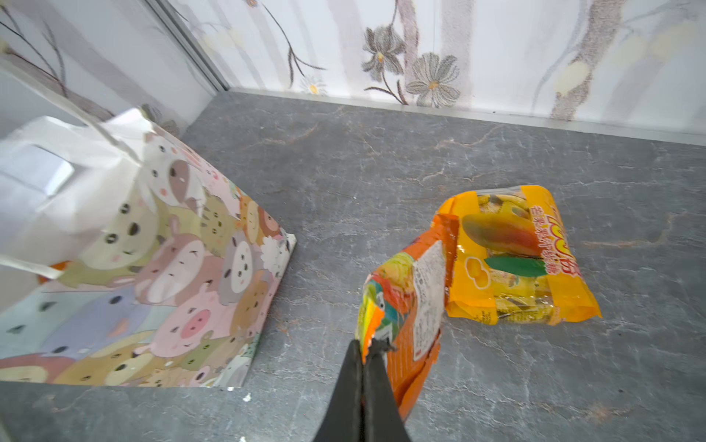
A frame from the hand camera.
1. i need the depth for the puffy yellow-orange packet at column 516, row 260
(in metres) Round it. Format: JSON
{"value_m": 0.26}
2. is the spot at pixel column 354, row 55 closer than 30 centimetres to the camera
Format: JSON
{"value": false}
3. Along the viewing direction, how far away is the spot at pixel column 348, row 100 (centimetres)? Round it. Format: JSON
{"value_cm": 55}
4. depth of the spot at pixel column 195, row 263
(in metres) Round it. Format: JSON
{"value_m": 0.21}
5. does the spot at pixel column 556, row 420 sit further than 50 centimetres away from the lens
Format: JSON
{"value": false}
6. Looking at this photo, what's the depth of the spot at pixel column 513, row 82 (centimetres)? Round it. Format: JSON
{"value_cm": 41}
